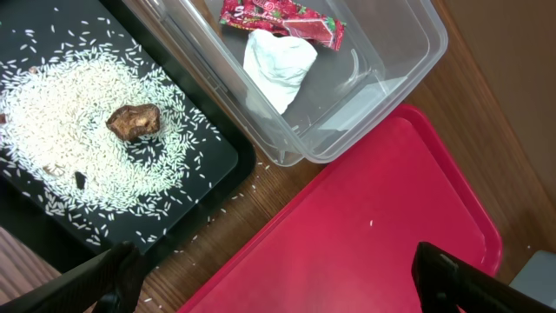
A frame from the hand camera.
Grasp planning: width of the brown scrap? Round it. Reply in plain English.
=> It measures about 3 centimeters.
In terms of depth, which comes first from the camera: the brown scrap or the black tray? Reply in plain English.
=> Pretty sure it's the brown scrap.
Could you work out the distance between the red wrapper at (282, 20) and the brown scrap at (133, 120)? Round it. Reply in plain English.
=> ~18 centimeters
